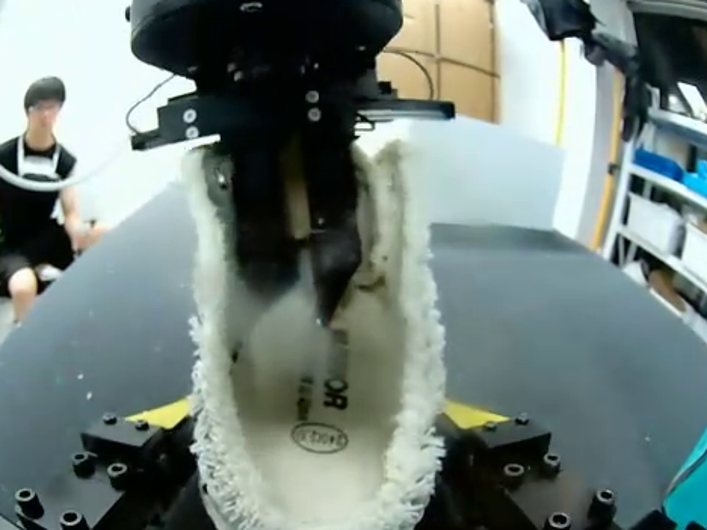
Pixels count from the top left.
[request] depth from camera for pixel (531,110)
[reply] 1477 mm
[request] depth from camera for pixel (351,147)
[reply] 118 mm
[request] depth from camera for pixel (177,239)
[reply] 293 mm
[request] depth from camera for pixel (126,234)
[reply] 300 mm
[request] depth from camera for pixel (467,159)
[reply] 375 mm
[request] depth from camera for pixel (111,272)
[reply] 218 mm
